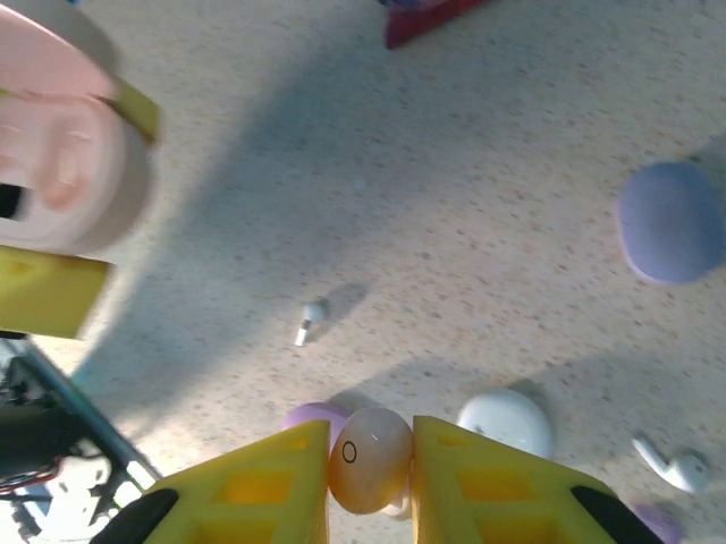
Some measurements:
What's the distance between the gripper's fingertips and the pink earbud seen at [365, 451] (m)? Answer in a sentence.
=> The pink earbud seen at [365, 451] lies roughly 0.012 m from the fingertips.
